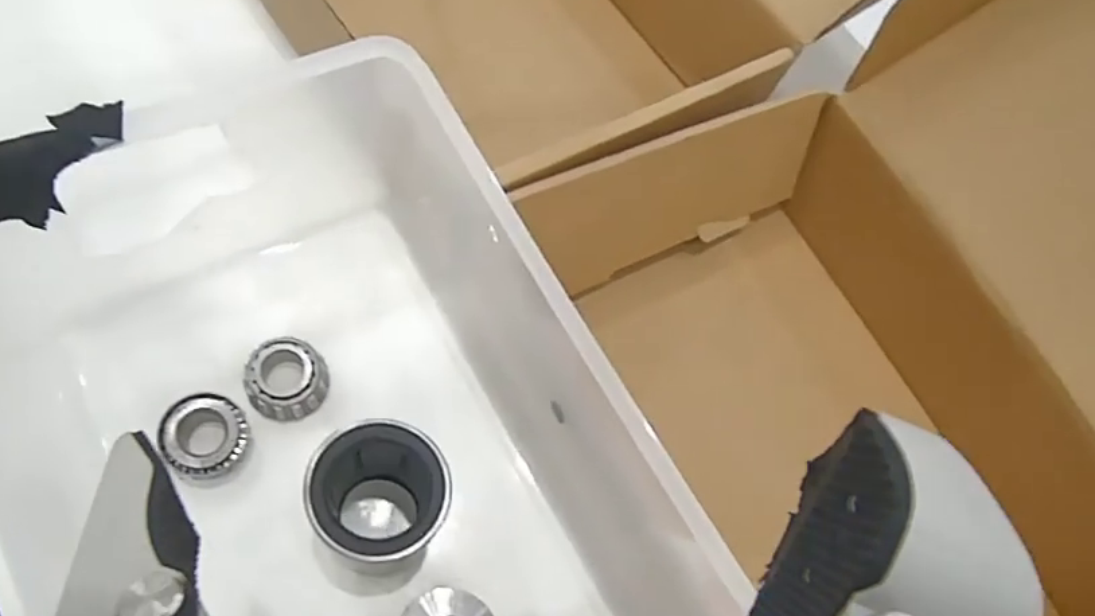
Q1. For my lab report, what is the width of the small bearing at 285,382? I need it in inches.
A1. 1.5 in

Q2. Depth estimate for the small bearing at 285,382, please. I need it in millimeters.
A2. 302 mm

